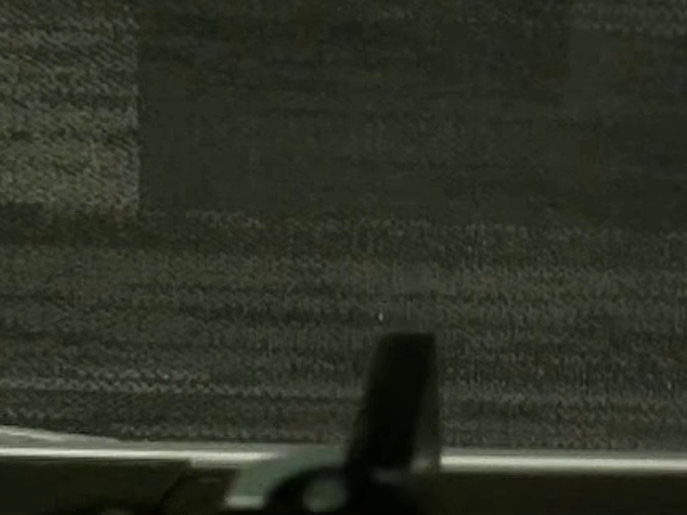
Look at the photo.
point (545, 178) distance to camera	887 mm
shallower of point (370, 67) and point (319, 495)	point (319, 495)
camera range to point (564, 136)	879 mm
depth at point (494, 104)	883 mm
